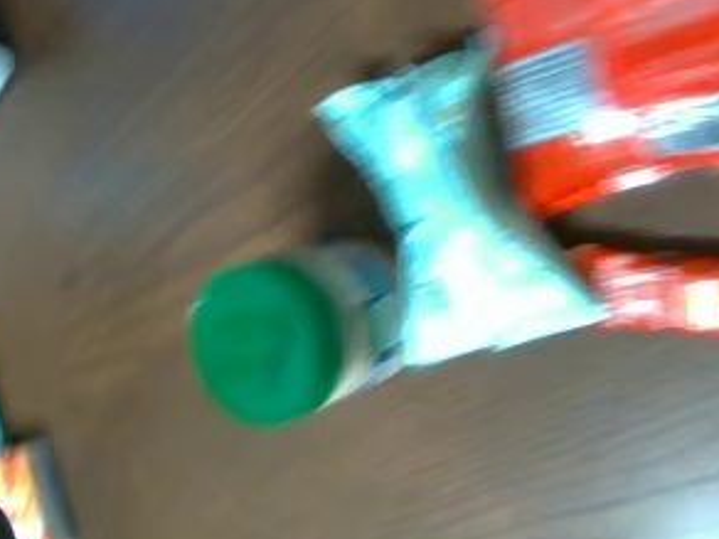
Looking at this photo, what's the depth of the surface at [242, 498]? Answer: About 44.6 cm.
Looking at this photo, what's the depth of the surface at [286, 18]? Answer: About 39.0 cm.
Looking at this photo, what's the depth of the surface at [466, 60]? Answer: About 30.6 cm.
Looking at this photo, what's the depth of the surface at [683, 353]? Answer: About 30.2 cm.
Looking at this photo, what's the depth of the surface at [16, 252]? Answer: About 54.4 cm.
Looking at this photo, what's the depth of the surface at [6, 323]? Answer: About 56.0 cm.
